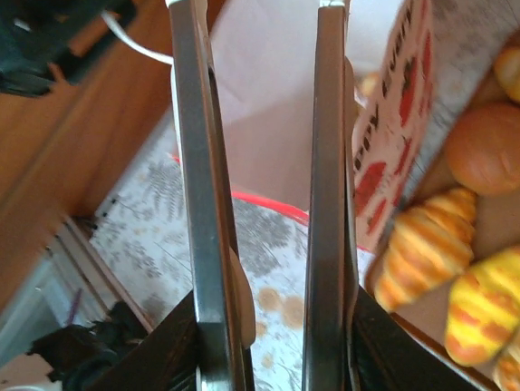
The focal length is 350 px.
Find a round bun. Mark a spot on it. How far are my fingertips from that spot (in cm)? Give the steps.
Where the fingertips would meet: at (275, 294), depth ≈ 9.6 cm
Round bun: at (497, 149), depth ≈ 34.1 cm
Forward = object depth − fingertip depth = 34.1 − 9.6 = 24.5 cm
Right of the fingertips ≈ 22.2 cm
Down from the fingertips ≈ -5.9 cm
Distance = √(forward² + right² + down²) = √(24.5² + 22.2² + (-5.9)²) = 33.6 cm
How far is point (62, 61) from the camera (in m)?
0.27
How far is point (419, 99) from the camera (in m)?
0.31
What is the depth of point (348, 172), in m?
0.08
